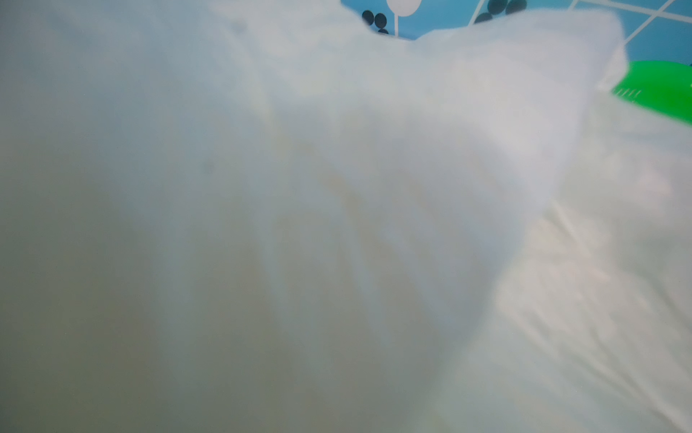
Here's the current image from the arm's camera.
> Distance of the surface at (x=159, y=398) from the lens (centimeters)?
The estimated depth of the surface at (x=159, y=398) from the camera is 19 cm.
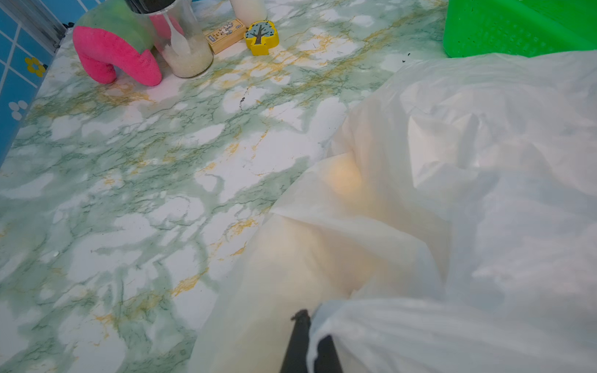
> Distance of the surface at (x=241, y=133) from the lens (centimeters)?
The estimated depth of the surface at (x=241, y=133) from the camera is 30 cm.
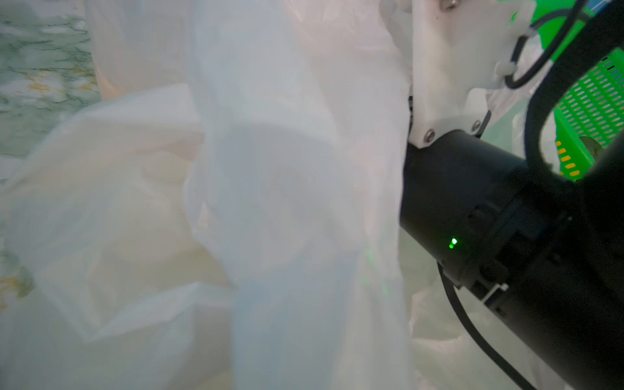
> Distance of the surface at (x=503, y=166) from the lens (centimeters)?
The estimated depth of the surface at (x=503, y=166) from the camera is 9 cm.
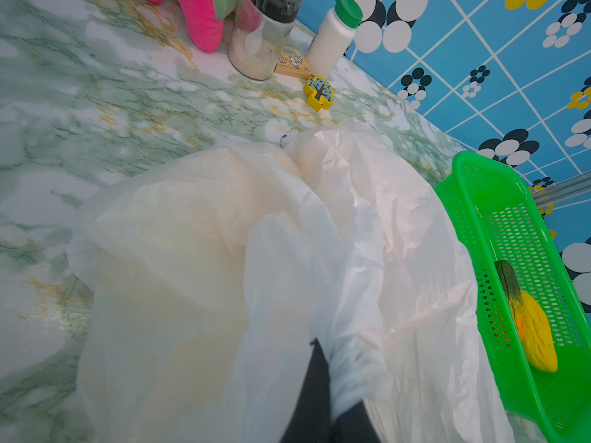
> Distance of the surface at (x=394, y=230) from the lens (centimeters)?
The estimated depth of the surface at (x=394, y=230) from the camera is 16 cm.
